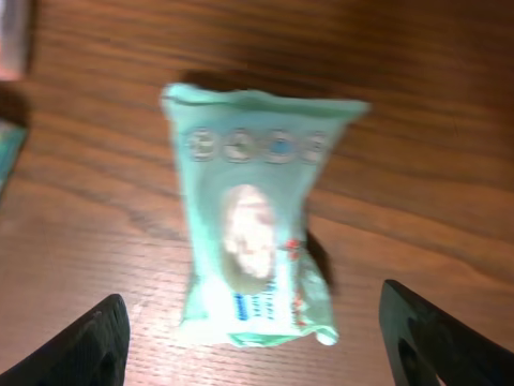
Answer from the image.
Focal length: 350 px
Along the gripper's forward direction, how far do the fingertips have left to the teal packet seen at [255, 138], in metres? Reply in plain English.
Along the gripper's pointing direction, the teal packet seen at [255, 138] lies ahead of the fingertips by 0.071 m.

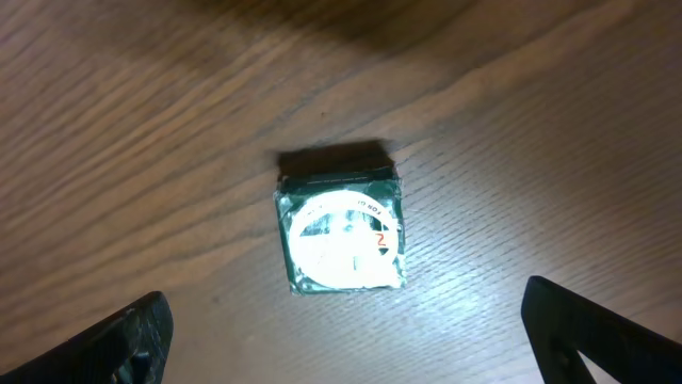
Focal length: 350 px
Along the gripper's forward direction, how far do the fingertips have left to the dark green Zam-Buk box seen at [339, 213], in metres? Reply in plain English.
Along the gripper's pointing direction, the dark green Zam-Buk box seen at [339, 213] lies ahead of the fingertips by 0.078 m.

